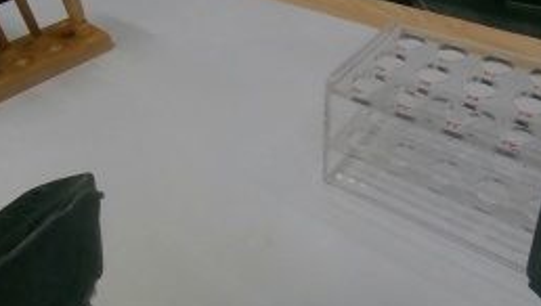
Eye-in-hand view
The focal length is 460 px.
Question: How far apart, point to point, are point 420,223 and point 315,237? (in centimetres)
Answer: 5.9 cm

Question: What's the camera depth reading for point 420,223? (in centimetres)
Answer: 25.1 cm

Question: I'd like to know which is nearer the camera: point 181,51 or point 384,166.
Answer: point 384,166

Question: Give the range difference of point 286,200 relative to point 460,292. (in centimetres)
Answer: 5.2 cm

